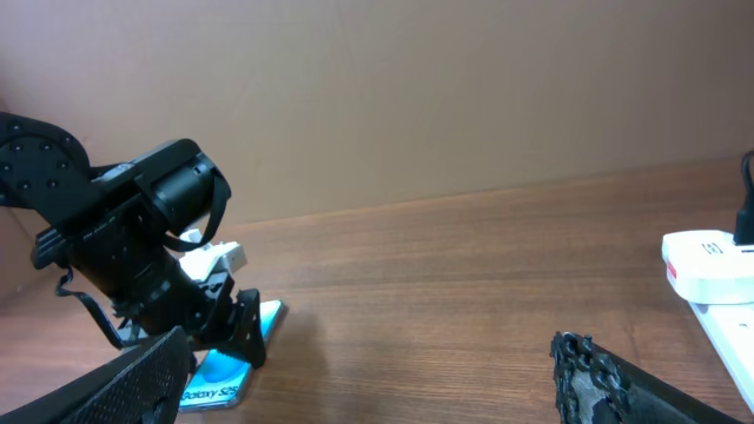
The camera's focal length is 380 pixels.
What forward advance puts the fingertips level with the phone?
7.3in
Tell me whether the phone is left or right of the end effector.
left
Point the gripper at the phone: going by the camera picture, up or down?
down
